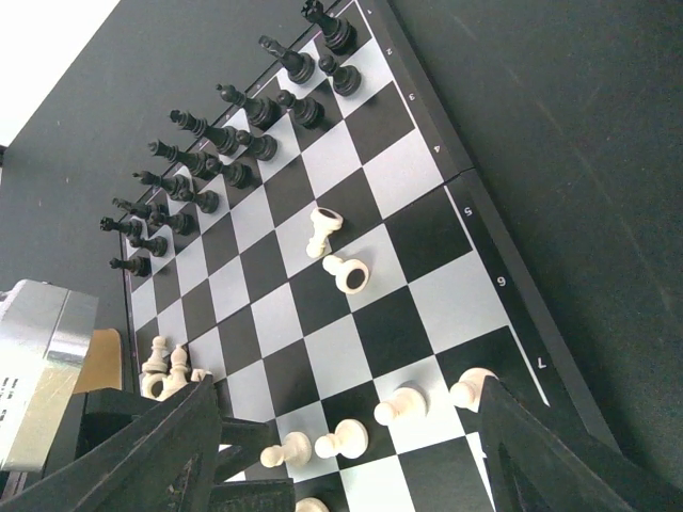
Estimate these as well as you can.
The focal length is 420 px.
Work out how much farther the board seen at 426,305 lies from the camera than the point at 73,374 does. (Unit: m)
=> 0.049 m
Camera distance of the point at 540,91? (Unit: m)
=> 0.175 m
Please report the distance between the lens and the point at 400,476. (Unit: m)
=> 0.168 m
I want to know how far the point at 209,426 is from the camera. (Unit: m)
=> 0.090 m
Would the point at 559,332 be more than 0.07 m from the camera in this shot?
=> yes
nearer the camera? the point at 228,147 or the point at 455,117
=> the point at 455,117
How far does the point at 559,332 sit from the board seen at 426,305? (Unit: m)
=> 0.050 m
What's the 3D distance the point at 73,374 to the point at 400,476? (Unit: m)
=> 0.126 m
